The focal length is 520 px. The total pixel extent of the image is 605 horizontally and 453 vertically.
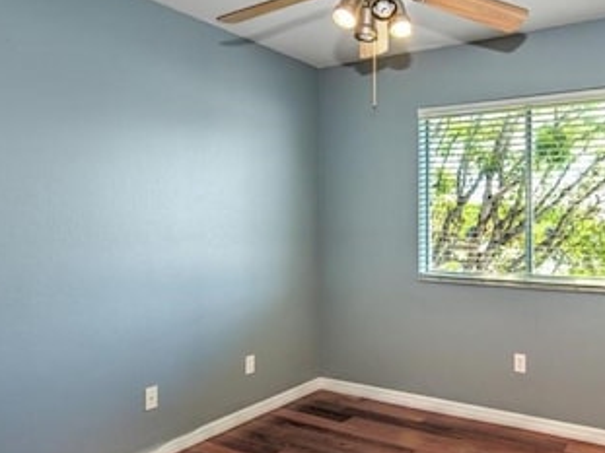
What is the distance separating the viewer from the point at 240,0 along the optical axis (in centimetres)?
294

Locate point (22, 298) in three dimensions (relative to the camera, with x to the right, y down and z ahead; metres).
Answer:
(-1.17, 0.32, 2.59)

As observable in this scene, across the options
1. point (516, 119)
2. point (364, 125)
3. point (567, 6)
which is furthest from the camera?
point (364, 125)

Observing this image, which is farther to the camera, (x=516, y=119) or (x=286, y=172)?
(x=286, y=172)

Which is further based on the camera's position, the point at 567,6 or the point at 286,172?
the point at 286,172

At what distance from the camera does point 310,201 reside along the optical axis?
4.03 metres

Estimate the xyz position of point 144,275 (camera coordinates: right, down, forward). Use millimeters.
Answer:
(-799, 265, 3044)

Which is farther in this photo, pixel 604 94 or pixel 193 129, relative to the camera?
pixel 193 129

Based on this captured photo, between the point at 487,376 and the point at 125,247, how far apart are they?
2.27m

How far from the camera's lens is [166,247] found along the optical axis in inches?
124

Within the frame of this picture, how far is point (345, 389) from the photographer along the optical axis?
13.0 ft

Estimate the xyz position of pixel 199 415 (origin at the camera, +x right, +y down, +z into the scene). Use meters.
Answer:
(-0.57, 1.13, 3.30)

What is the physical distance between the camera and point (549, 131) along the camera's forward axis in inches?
116

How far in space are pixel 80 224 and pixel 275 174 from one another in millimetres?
1359

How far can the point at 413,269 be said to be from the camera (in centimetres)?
358

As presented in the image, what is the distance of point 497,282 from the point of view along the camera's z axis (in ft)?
10.4

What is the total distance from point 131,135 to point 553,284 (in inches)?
98.9

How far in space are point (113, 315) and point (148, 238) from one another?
1.44 ft

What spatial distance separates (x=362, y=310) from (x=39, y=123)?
2281 mm

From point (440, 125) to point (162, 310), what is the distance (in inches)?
82.2

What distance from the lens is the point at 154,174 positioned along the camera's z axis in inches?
121

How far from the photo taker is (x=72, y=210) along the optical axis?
9.05 ft

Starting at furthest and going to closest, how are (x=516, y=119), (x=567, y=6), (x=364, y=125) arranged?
1. (x=364, y=125)
2. (x=516, y=119)
3. (x=567, y=6)
